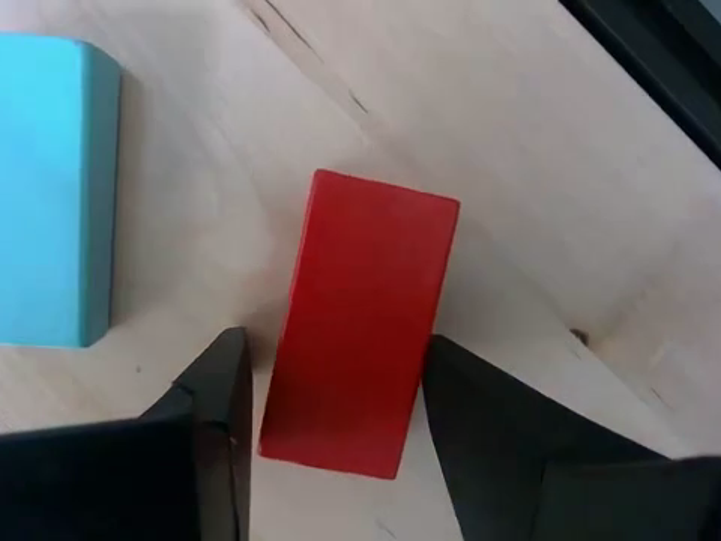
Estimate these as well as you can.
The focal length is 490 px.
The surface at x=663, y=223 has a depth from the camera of 11.4 centimeters.
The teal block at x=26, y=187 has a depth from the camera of 8.7 centimeters.
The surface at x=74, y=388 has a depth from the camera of 10.3 centimeters.
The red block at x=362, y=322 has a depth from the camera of 9.4 centimeters.
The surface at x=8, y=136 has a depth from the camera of 8.5 centimeters.
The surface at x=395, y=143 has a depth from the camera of 10.6 centimeters.
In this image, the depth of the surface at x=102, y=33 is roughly 9.7 centimeters.
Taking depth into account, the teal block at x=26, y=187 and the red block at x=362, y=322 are 6.8 centimeters apart.
